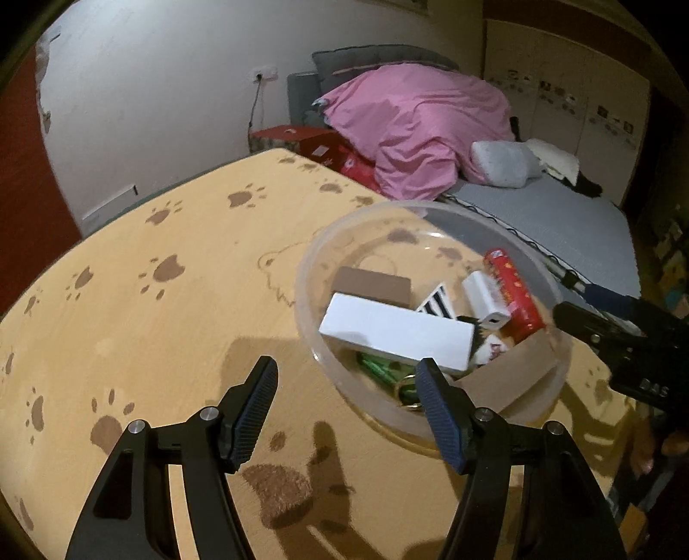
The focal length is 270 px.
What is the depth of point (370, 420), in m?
0.15
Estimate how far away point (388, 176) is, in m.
1.16
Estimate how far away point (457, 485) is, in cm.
12.0
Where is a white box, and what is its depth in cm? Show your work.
Location: (379, 329)
Opposite edges: (391, 358), (402, 308)
Apparent span = sqrt((402 - 391)^2 + (358 - 308)^2) = 51 px
Actual span: about 3.0 cm
Depth = focal length * actual span / apparent span = 270 * 3.0 / 51 = 15.9 cm
